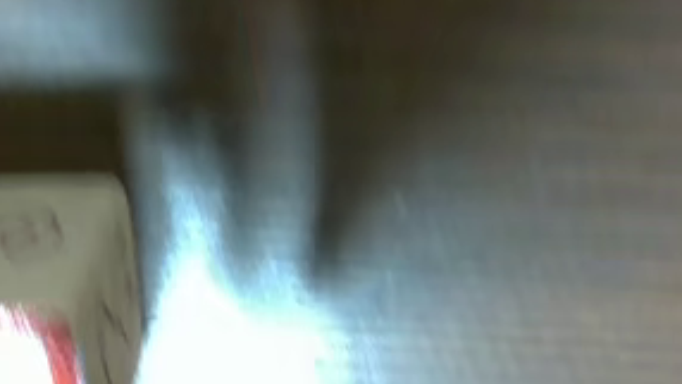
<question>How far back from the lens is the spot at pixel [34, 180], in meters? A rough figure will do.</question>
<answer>The spot at pixel [34, 180] sits about 0.10m away.</answer>
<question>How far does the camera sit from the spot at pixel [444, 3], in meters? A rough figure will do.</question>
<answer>About 0.09m.</answer>
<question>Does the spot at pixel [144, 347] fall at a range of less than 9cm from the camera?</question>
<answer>nope</answer>
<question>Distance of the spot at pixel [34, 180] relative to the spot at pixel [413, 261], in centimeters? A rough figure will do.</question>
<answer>Approximately 5cm.</answer>
